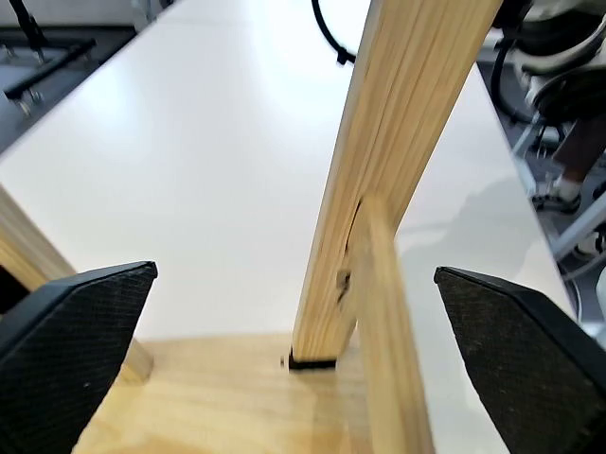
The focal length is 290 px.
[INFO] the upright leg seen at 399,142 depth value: 10 cm
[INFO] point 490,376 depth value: 7 cm
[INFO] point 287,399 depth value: 21 cm
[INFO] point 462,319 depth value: 9 cm
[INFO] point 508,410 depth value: 7 cm
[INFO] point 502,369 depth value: 7 cm
